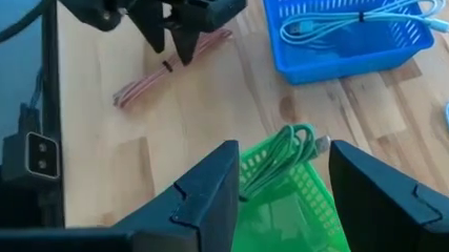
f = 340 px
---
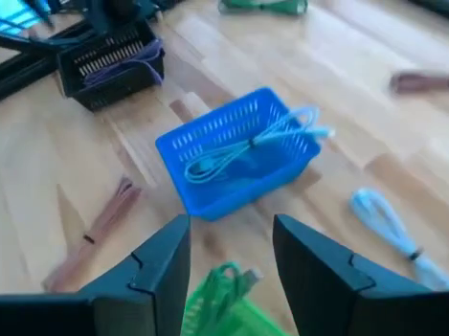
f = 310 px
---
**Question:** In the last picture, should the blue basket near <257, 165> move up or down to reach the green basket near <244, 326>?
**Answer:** down

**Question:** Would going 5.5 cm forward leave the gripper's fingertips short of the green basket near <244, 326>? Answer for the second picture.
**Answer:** yes

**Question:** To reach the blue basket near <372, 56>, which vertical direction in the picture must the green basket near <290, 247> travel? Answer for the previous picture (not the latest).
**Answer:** up

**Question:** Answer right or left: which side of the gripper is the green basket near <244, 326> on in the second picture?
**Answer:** right

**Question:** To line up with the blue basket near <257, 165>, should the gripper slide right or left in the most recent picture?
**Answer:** right

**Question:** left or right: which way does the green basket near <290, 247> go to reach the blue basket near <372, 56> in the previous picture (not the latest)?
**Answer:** right

